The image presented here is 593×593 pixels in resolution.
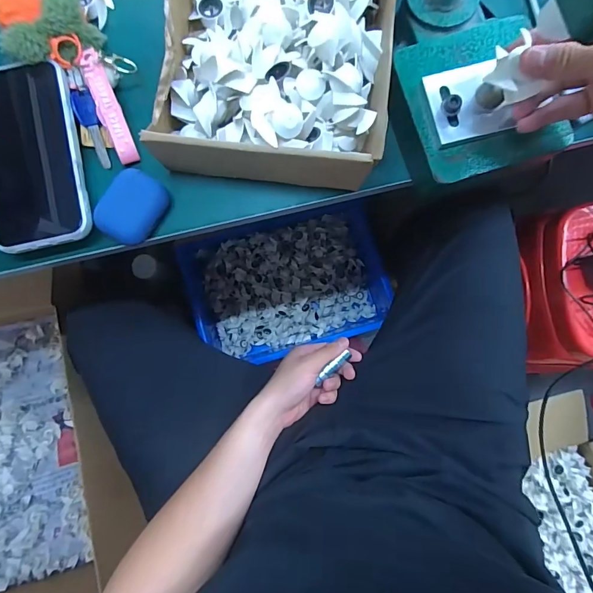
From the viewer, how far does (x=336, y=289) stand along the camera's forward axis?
3.428 ft

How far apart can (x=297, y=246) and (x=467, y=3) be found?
2.383 ft

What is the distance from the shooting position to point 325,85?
31.5cm

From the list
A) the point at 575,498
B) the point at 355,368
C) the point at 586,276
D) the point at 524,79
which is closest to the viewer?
the point at 524,79

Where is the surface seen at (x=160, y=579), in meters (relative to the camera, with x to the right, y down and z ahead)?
(-0.129, 0.266, 0.379)

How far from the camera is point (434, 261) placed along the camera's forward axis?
21.21 inches

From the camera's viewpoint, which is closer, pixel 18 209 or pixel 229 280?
pixel 18 209

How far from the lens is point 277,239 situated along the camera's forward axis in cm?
102.2

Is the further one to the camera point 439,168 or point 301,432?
point 301,432

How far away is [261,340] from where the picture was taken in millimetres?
1032

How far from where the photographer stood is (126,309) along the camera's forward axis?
0.57 meters

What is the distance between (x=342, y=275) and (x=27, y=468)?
821 mm

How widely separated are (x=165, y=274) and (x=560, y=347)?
83.4 centimetres

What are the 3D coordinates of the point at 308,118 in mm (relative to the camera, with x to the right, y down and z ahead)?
(10, -139, 297)

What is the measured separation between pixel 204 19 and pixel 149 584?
536mm

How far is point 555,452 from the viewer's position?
0.96 meters

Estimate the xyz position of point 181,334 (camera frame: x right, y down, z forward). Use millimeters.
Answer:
(-172, 56, 582)

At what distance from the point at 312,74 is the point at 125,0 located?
224mm

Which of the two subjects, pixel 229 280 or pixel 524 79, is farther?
pixel 229 280

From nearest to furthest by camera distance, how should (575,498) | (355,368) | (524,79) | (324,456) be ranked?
(524,79) → (324,456) → (355,368) → (575,498)

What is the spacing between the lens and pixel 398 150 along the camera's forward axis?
0.37 meters

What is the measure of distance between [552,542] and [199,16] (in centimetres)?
126.7

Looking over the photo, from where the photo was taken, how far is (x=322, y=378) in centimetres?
51.9
